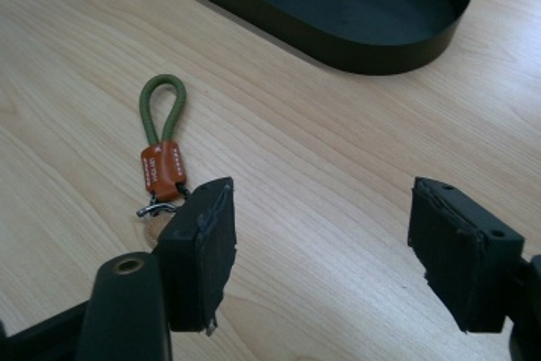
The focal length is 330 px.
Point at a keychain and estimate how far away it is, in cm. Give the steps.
Location: (162, 163)
Opposite edges: (141, 160), (182, 161)
Size in pixels = sqrt((182 - 141)**2 + (161 - 160)**2) = 41 px
True size ~ 2.7 cm
Depth = focal length * true size / size in pixels = 330 * 2.7 / 41 = 21.7 cm
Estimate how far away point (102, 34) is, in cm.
28.8
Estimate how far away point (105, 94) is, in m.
0.256
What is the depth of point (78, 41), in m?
0.285
